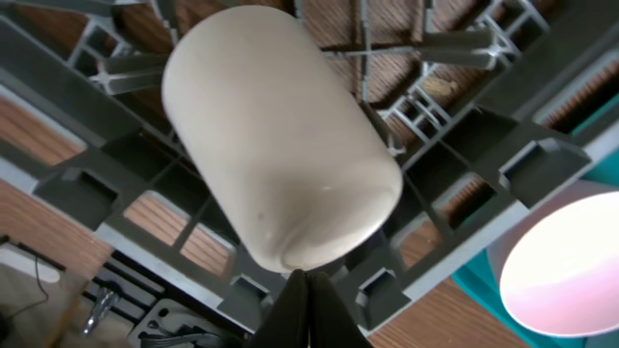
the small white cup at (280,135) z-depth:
10.1 cm
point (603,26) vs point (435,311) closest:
Point (603,26)
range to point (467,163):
17.0 cm
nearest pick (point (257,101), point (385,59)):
Point (257,101)
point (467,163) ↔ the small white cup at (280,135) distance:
11.8 cm
